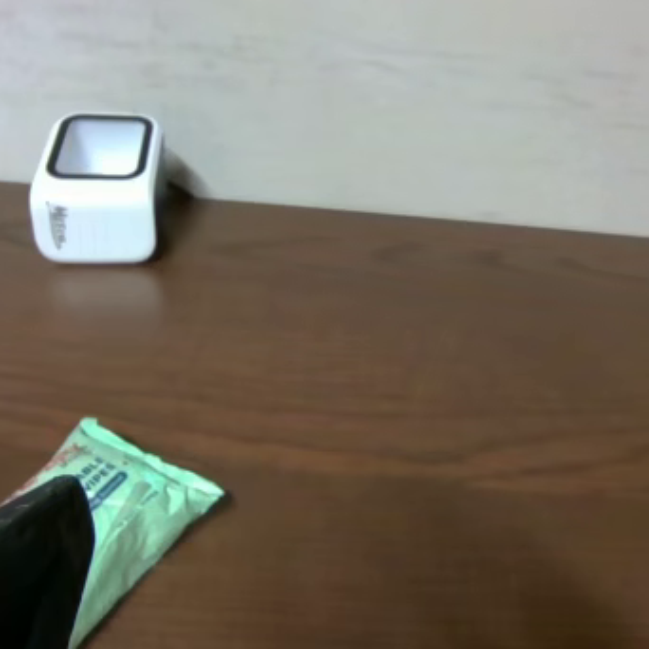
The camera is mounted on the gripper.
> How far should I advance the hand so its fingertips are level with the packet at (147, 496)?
0.129 m
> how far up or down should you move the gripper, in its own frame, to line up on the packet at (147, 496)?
down: 0.110 m
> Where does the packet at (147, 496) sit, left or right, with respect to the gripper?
left
